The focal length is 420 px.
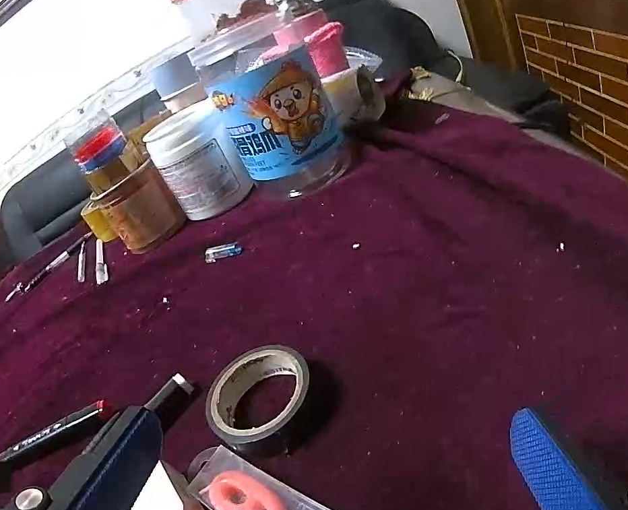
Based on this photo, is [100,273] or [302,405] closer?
[302,405]

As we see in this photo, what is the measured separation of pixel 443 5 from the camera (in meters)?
1.45

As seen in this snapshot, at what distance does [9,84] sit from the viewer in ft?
4.36

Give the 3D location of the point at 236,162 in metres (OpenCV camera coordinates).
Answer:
(-0.079, -0.095, 0.413)

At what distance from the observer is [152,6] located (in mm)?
1319

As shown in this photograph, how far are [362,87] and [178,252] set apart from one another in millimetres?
256

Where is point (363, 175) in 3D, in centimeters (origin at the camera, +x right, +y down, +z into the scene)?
(4.2, -6.9, 35.6)

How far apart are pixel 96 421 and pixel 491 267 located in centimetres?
26.8

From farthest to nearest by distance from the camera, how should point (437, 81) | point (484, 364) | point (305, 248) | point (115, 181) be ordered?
point (437, 81)
point (115, 181)
point (305, 248)
point (484, 364)

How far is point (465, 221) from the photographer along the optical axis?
25.6cm

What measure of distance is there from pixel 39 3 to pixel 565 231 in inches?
75.38

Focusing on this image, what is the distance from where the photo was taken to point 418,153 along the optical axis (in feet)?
1.07

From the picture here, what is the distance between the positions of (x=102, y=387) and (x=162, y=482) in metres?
0.15

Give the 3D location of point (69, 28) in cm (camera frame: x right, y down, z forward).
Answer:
(-99.3, -93.3, 128.5)

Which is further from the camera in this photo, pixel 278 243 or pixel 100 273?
pixel 100 273

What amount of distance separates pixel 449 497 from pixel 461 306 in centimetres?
10.2

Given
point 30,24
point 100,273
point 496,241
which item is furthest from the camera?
point 30,24

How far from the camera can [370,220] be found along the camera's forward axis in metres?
0.30

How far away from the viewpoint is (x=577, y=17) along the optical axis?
0.68m

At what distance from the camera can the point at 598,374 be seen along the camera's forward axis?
0.470ft

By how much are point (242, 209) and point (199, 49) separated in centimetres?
16.2

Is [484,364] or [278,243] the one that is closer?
[484,364]

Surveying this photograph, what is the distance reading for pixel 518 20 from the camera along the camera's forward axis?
96.0 centimetres
